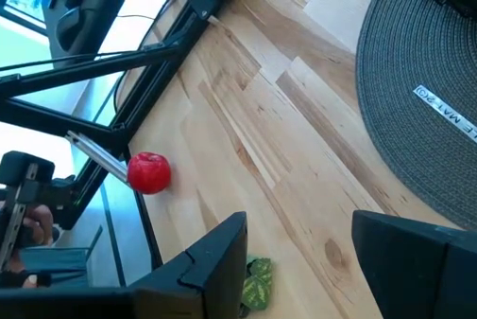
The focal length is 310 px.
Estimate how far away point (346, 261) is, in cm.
29.4
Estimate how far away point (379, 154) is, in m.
0.296
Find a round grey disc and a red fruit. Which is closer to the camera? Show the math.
Round grey disc: at (428, 47), depth ≈ 28.7 cm
Red fruit: at (148, 169), depth ≈ 46.1 cm
Compare the depths: 28.7 < 46.1
Answer: round grey disc
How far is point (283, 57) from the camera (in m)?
0.402
